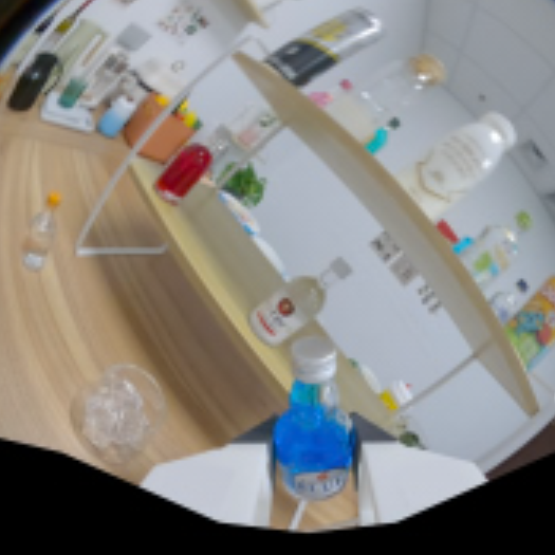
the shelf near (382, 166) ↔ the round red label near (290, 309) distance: 0.135 metres
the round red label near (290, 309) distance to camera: 0.229 metres
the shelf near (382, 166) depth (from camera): 0.180 metres
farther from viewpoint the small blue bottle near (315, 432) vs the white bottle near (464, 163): the white bottle
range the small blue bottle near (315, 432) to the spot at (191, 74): 1.272 metres
